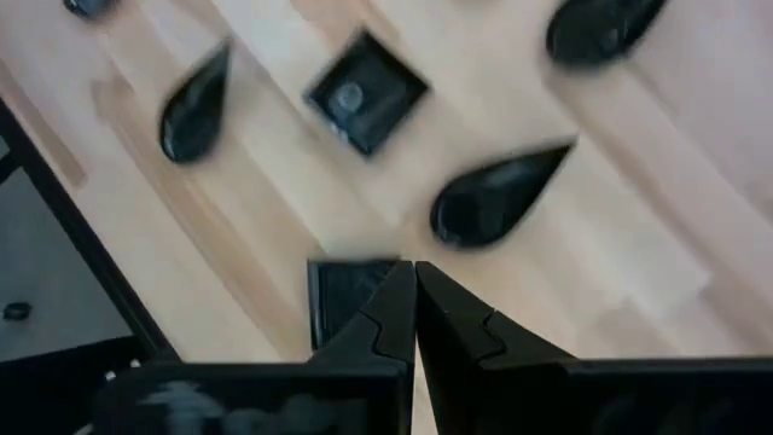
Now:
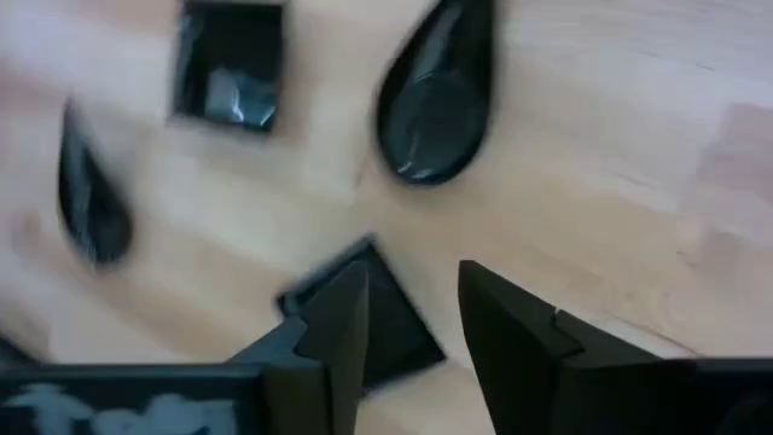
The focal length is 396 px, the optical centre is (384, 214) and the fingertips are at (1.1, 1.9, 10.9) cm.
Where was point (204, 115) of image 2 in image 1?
[327, 110]
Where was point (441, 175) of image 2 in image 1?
[461, 248]
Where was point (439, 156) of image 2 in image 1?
[465, 236]
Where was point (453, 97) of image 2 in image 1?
[495, 209]
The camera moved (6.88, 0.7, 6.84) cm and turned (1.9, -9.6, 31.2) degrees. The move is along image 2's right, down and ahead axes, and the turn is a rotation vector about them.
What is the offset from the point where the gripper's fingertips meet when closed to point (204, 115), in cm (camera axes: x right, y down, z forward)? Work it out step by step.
In image 1: (327, 110)
Lens distortion: small
Corrected for the turn = (327, 110) rotated by (-1.9, 9.6, -31.2) degrees = (350, 151)
Disparity in x = 350 − 204 = 146 px
Pixels from centre = 350 − 384 = -34 px
Depth = (focal length × move right − pixels from centre × move ahead) / disparity = (396 × 6.88 − (-34) × 6.84) / 146 = (2724.48 − (-232.56)) / 146 = 2957.04 / 146 = 20.3 cm
Right of the camera = (x − centre x) × depth / focal length = (204 − 384) × 20.3 / 396 = -9.2 cm
Down from the camera = (y − centre y) × depth / focal length = (115 − 214) × 20.3 / 396 = -5.1 cm
From the fingertips = (right, down, depth) − fingertips = (-9.2, -5.1, 20.3) − (1.1, 1.9, 10.9) = (-10.3, -7.0, 9.4) cm
Would the fingertips close on that exact spot? no
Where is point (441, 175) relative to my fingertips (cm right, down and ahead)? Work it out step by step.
In image 1: (461, 248)
Lens distortion: small
Corrected for the turn = (461, 248) rotated by (-1.9, 9.6, -31.2) degrees = (540, 197)
Disparity in x = 540 − 441 = 99 px
Pixels from centre = 540 − 384 = 156 px
Depth = (focal length × move right − pixels from centre × move ahead) / disparity = (396 × 6.88 − 156 × 6.84) / 99 = (2724.48 − 1067.04) / 99 = 1657.44 / 99 = 16.7 cm
Right of the camera = (x − centre x) × depth / focal length = (441 − 384) × 16.7 / 396 = 2.4 cm
Down from the camera = (y − centre y) × depth / focal length = (175 − 214) × 16.7 / 396 = -1.6 cm
From the fingertips = (right, down, depth) − fingertips = (2.4, -1.6, 16.7) − (1.1, 1.9, 10.9) = (1.3, -3.5, 5.8) cm
Would the fingertips close on that exact spot? no
